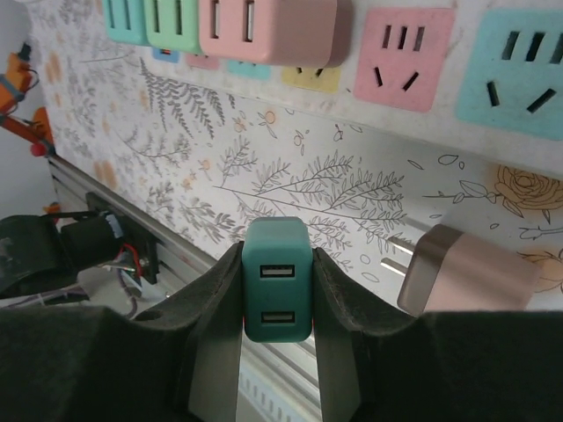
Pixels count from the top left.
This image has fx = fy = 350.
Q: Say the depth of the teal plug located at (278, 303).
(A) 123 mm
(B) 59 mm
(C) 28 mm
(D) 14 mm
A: A
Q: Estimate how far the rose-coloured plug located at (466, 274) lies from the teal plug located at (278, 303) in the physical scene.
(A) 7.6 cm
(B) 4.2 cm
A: A
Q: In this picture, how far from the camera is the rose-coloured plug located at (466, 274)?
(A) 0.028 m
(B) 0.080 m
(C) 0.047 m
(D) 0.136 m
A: D
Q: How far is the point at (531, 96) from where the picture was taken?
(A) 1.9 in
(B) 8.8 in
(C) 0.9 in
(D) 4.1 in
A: D
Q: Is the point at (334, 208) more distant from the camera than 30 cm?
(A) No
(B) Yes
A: A
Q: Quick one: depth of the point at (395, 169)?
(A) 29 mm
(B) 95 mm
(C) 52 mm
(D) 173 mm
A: D
